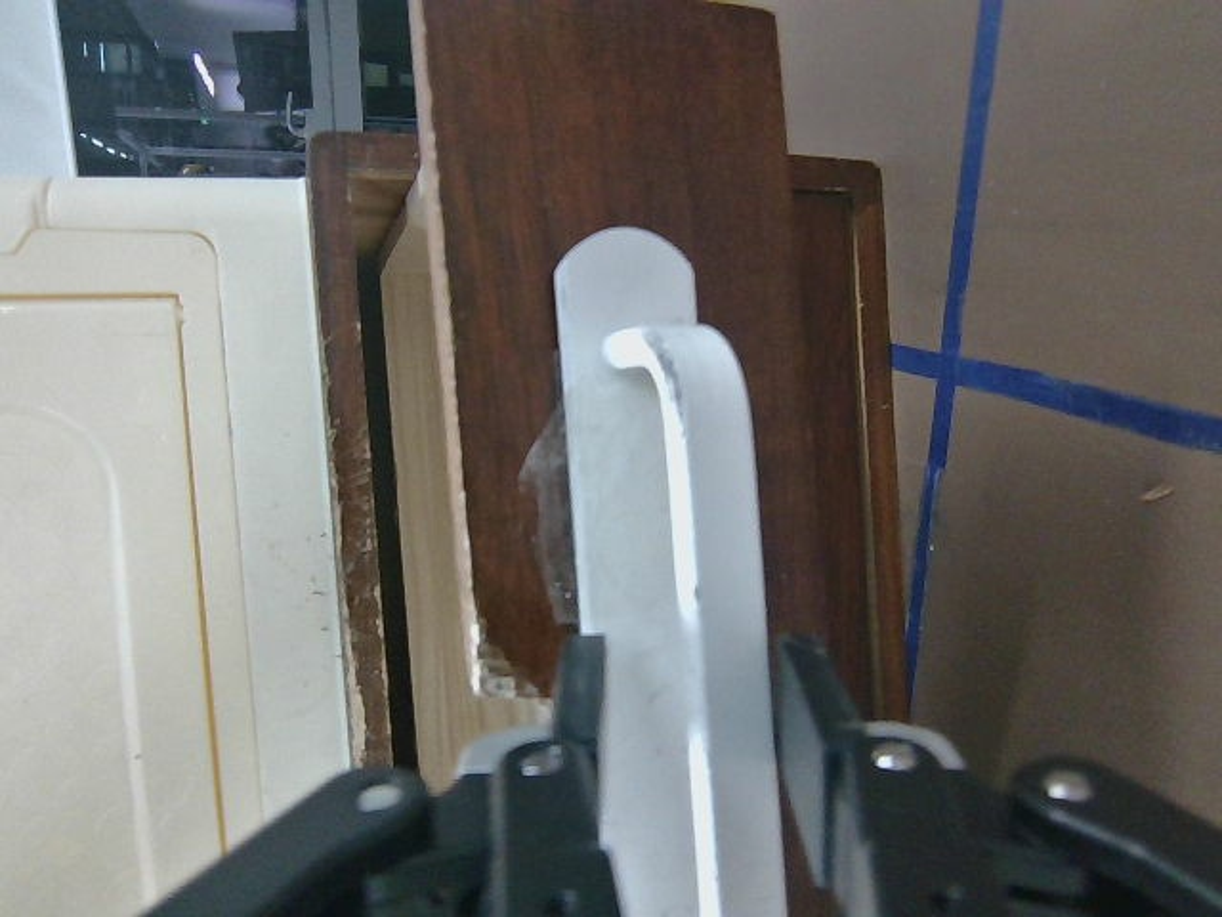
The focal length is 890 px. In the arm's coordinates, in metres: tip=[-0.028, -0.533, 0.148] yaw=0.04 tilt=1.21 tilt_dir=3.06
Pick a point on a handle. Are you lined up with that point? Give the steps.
Handle: at (659, 633)
Where the gripper would land if lowered straight down: (693, 672)
Offset right in the image ≈ -0.010 m
Offset up in the image ≈ 0.005 m
Image right, in the arm's axes = (cos(yaw), sin(yaw)) = (cos(0.04), sin(0.04)) = (0.999, 0.040)
Image up, in the arm's axes = (-sin(yaw), cos(yaw)) = (-0.040, 0.999)
Move = offset right × image right + offset up × image up = -0.010 × (0.999, 0.040) + 0.005 × (-0.040, 0.999) = (-0.010, 0.005) m
Target = tip + move = (-0.028, -0.533) + (-0.010, 0.005) = (-0.038, -0.528) m
Distance to move = √((-0.010)² + 0.005²) = 0.011 m
Lined up (within 0.02 m)? 0.011 < 0.02, so yes
